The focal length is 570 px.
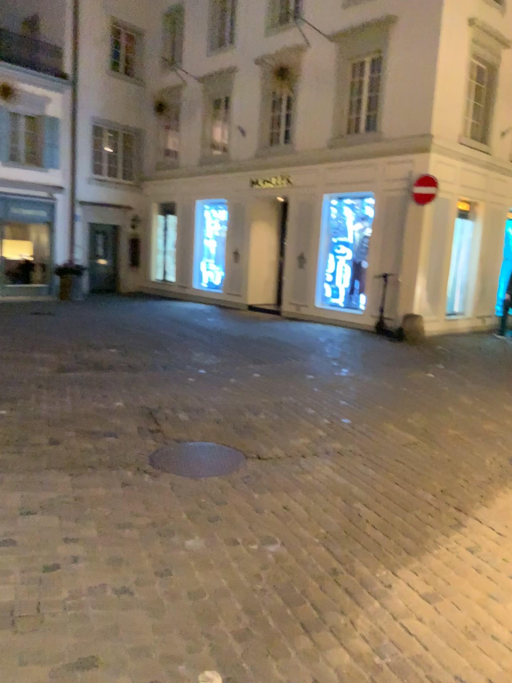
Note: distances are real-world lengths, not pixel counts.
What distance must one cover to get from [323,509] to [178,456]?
1308 mm

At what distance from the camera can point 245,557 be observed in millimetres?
2861

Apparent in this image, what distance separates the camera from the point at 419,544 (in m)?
3.09

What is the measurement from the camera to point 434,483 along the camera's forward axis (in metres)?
3.97

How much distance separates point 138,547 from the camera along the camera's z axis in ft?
9.55

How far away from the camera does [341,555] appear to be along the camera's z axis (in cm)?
294

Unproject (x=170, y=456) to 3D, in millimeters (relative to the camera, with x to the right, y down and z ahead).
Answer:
(-637, 924, 4324)

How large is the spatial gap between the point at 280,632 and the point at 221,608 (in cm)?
28

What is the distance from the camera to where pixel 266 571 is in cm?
274

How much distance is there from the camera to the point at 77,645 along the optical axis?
2.17 meters

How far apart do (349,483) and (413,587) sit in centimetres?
128

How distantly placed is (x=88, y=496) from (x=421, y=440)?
9.17ft

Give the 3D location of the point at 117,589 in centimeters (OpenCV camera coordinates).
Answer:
(-61, 113, 253)

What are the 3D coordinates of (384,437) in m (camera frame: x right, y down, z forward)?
(1.11, 0.89, 4.93)

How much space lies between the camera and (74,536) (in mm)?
2994

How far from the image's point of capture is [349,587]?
265 cm
